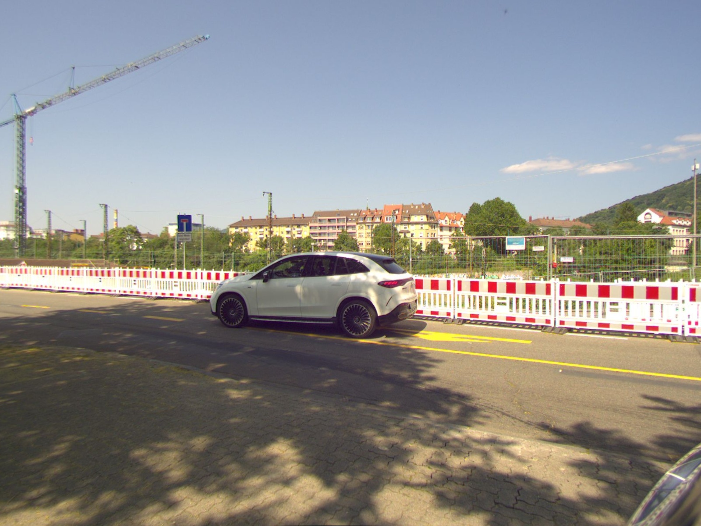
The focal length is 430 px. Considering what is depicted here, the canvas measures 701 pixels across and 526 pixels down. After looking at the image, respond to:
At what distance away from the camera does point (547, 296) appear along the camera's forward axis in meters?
9.88

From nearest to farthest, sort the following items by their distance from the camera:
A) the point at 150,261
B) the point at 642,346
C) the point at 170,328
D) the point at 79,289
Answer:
the point at 642,346
the point at 170,328
the point at 79,289
the point at 150,261

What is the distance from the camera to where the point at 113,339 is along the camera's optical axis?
857 cm

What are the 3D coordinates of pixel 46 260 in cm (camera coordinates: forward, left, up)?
(6020, 4341, 34)

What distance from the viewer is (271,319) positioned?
935 cm

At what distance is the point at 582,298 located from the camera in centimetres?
957

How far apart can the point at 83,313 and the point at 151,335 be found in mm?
4674

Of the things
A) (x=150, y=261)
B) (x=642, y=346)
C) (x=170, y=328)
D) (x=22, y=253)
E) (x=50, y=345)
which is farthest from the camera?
(x=22, y=253)

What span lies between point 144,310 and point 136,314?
85 centimetres

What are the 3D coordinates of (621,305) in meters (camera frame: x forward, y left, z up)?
(9.33, -5.62, -0.84)

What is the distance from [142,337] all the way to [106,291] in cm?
951

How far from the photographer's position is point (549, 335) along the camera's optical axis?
906cm

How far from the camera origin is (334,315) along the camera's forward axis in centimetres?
889

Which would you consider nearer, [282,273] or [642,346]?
[642,346]

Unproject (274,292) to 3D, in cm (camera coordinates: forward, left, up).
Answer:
(936, 164, -62)

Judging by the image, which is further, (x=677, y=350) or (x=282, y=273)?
(x=282, y=273)

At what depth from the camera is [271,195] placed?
6026 cm

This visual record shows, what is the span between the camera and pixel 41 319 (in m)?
11.0

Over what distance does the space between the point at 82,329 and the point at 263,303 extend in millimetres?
4214

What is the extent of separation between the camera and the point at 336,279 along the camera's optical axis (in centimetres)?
890

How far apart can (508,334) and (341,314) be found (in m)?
3.50

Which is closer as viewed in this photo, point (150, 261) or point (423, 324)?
point (423, 324)

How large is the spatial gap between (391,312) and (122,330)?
5950mm
